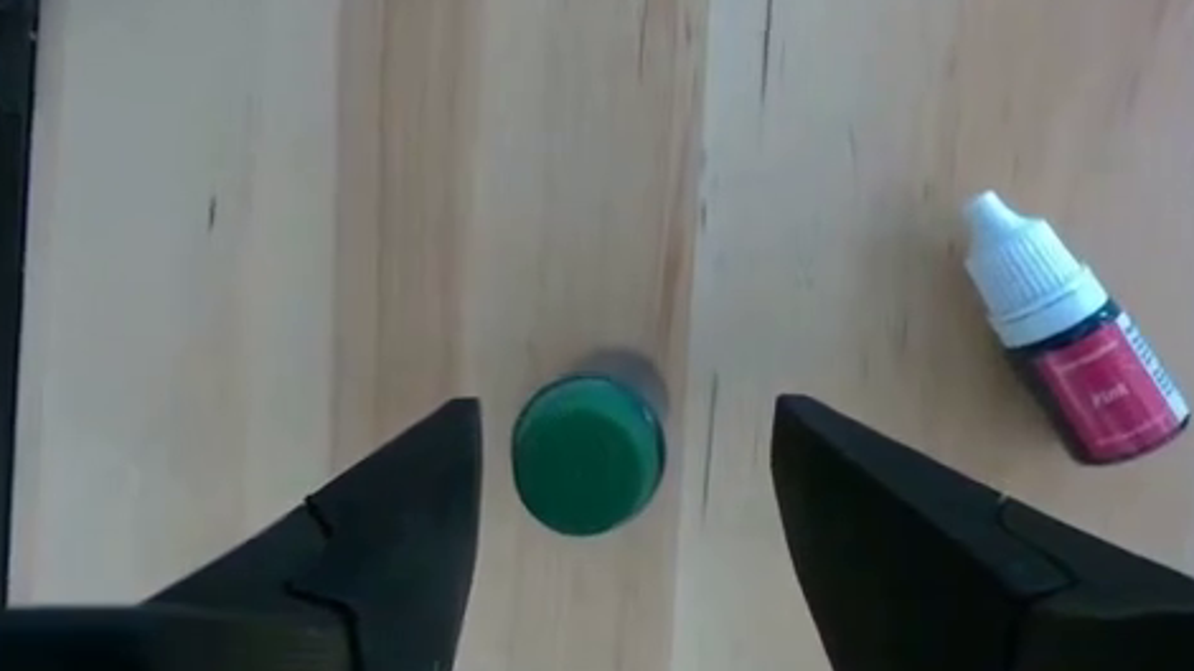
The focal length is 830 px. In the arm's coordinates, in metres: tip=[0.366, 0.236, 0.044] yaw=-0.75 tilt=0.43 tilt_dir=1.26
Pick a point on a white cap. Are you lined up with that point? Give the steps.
White cap: pixel (1042, 293)
Where the gripper would land: (644, 440)
Error right in the image ≈ 0.060 m
Error up in the image ≈ 0.021 m
Image right, in the arm's axes = (cos(yaw), sin(yaw)) = (cos(-0.75), sin(-0.75)) = (0.732, -0.682)
Image up, in the arm's axes = (-sin(yaw), cos(yaw)) = (0.682, 0.732)
Move = error right * image right + error up * image up = 0.060 * (0.732, -0.682) + 0.021 * (0.682, 0.732) = (0.058, -0.026) m
Target = tip + move = (0.366, 0.236) + (0.058, -0.026) = (0.424, 0.210) m
Distance to move = sqrt(0.058^2 + (-0.026)^2) = 0.064 m
Lined up (within 0.02 m)? 0.064 >= 0.02, so no
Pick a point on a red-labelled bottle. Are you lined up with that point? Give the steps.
Red-labelled bottle: pixel (1083, 357)
Where the gripper would land: (644, 440)
Error right in the image ≈ 0.066 m
Error up in the image ≈ 0.010 m
Image right, in the arm's axes = (cos(yaw), sin(yaw)) = (cos(-0.75), sin(-0.75)) = (0.732, -0.682)
Image up, in the arm's axes = (-sin(yaw), cos(yaw)) = (0.682, 0.732)
Move = error right * image right + error up * image up = 0.066 * (0.732, -0.682) + 0.010 * (0.682, 0.732) = (0.055, -0.038) m
Target = tip + move = (0.366, 0.236) + (0.055, -0.038) = (0.421, 0.198) m
Distance to move = sqrt(0.055^2 + (-0.038)^2) = 0.067 m
Lined up (within 0.02 m)? 0.067 >= 0.02, so no
